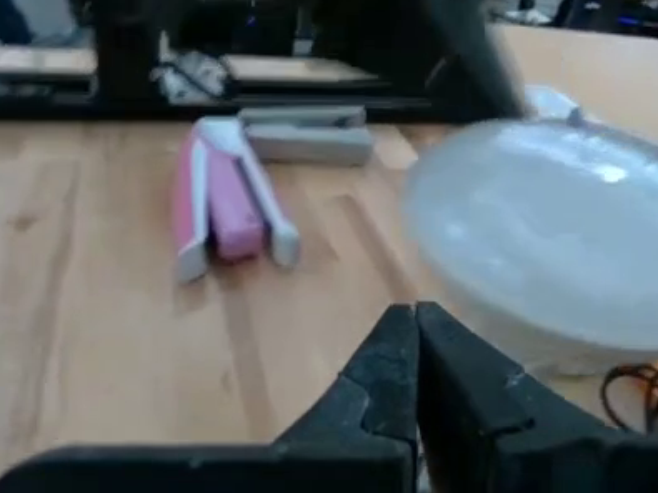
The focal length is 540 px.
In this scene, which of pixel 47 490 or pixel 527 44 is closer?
pixel 47 490

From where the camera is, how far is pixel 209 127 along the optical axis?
1.464ft

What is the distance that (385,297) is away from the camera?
362 millimetres

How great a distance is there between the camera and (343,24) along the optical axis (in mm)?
186

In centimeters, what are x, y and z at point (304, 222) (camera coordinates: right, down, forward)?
(-1.8, -1.9, 41.9)

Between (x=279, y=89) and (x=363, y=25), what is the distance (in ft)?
1.331

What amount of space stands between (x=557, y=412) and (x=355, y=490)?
3.8 cm

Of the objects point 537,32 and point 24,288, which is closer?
point 24,288

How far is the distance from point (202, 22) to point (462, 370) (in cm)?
12.9

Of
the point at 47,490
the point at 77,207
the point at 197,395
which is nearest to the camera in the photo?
the point at 47,490

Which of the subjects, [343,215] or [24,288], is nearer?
[24,288]

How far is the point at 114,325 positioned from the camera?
1.029 feet

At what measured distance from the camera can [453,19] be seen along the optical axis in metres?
0.180

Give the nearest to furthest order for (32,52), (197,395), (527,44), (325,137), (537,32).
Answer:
(197,395) < (325,137) < (32,52) < (527,44) < (537,32)

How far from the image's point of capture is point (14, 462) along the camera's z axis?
245mm

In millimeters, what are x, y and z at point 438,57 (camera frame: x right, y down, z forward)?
(39, -66, 186)

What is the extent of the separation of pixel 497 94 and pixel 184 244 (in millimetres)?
221

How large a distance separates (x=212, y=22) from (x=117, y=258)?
235 millimetres

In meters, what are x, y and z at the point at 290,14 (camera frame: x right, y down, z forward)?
(-0.013, -0.079, 0.183)

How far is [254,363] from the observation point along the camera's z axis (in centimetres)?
30.4

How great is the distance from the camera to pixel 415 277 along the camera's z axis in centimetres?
38.4

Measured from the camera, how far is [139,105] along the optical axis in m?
0.507
